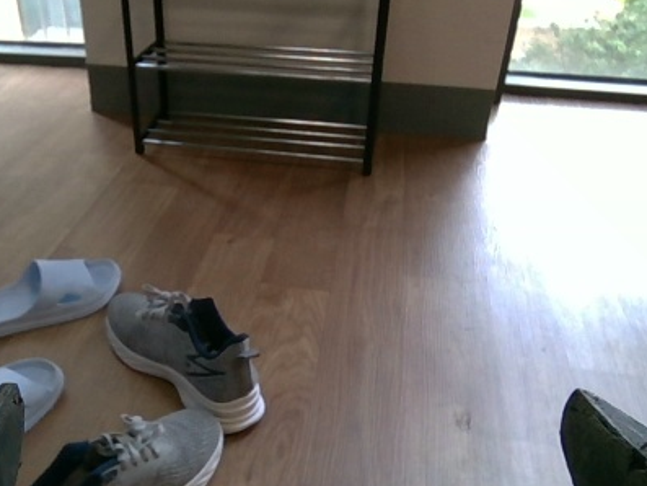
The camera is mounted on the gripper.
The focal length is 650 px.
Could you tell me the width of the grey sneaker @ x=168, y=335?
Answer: About 4 inches.
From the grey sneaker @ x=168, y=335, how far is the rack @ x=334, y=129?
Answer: About 35 inches.
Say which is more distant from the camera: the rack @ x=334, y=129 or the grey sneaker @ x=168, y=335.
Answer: The rack.
